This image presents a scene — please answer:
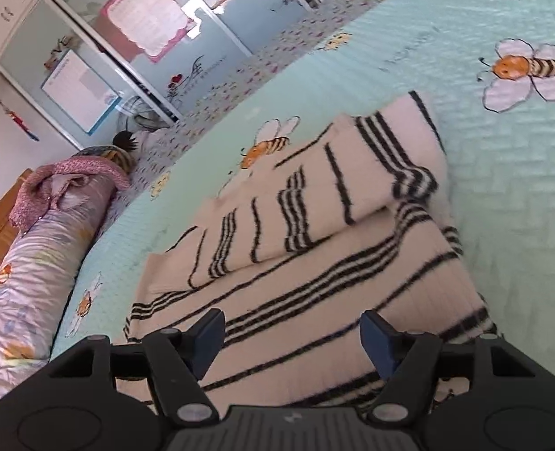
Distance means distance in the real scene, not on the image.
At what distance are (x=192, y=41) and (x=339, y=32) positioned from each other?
1729 millimetres

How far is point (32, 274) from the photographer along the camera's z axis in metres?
0.814

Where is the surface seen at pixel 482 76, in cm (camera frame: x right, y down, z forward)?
(20.5, -15.5, 26.9)

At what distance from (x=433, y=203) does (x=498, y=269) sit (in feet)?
0.213

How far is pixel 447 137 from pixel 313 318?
18.5 centimetres

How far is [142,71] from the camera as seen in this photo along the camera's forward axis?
6.920 feet

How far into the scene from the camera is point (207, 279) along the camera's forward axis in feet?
1.120

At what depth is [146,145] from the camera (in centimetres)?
171.8

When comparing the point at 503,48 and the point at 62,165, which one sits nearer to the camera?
the point at 503,48

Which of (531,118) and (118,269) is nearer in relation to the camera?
(531,118)

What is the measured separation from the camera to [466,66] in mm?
301

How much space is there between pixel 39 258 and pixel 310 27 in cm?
118.8

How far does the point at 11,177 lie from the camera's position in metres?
1.544

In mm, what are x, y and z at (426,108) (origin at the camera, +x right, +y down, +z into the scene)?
(122, -98, 245)

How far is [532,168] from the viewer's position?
0.578 feet

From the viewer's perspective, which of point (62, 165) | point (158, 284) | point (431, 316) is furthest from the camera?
point (62, 165)

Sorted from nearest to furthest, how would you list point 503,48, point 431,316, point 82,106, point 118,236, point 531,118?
point 431,316
point 531,118
point 503,48
point 118,236
point 82,106

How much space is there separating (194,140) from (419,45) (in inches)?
28.46

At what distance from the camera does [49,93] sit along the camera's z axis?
2033 mm

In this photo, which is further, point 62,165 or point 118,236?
point 62,165

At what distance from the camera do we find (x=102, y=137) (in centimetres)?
234.1

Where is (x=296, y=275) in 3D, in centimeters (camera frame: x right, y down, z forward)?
(1.5, 3.8, 25.8)

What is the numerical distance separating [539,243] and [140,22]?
2533 millimetres
